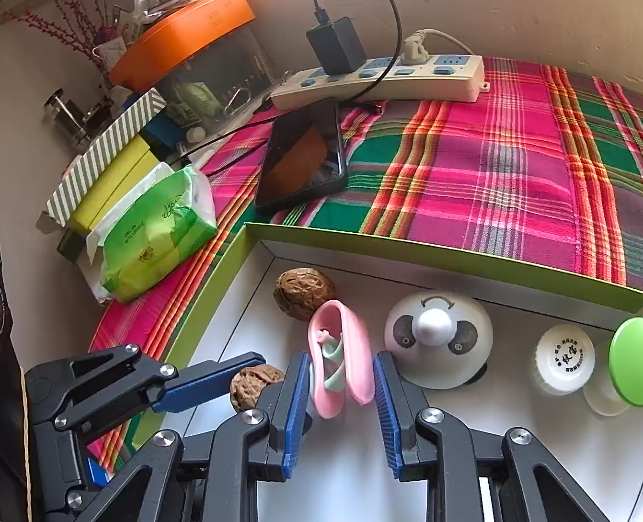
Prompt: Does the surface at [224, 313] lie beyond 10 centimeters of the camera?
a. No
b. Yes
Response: b

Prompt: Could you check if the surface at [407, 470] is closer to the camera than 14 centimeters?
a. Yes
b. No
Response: a

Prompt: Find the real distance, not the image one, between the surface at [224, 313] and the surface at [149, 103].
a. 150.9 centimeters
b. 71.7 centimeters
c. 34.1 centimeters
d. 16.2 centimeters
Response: c

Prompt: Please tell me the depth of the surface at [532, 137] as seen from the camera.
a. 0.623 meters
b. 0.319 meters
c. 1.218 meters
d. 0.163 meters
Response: d

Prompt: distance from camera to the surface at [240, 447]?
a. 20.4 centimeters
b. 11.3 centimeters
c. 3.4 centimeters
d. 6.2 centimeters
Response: d

